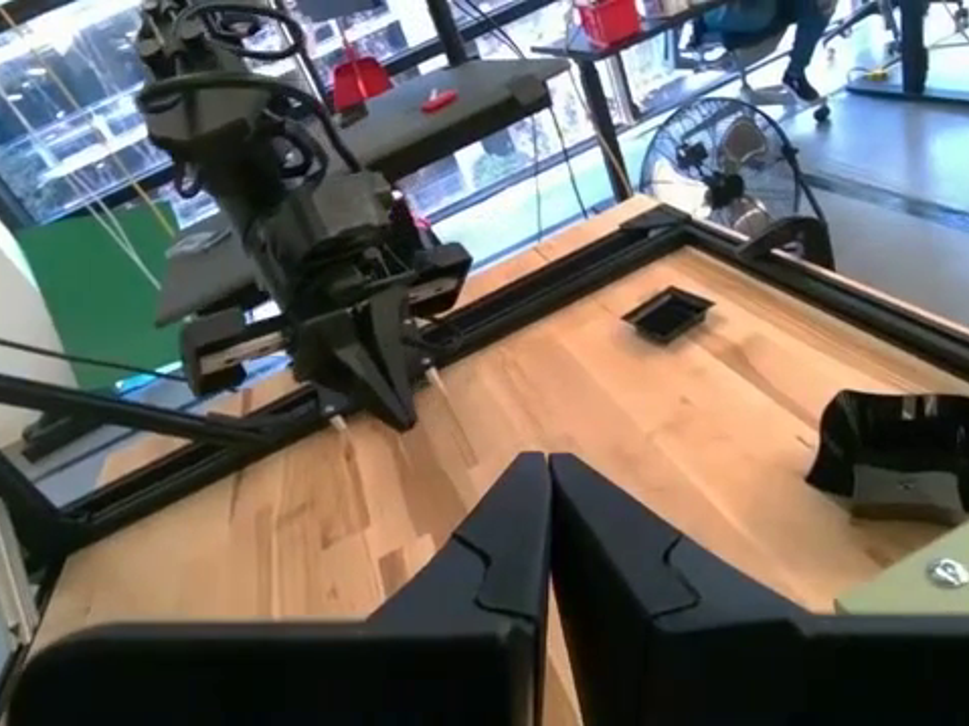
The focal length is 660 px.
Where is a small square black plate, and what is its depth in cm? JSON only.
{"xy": [666, 316], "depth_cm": 60.0}
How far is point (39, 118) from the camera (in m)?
3.138
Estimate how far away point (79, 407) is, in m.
0.602
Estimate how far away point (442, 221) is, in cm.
354.8
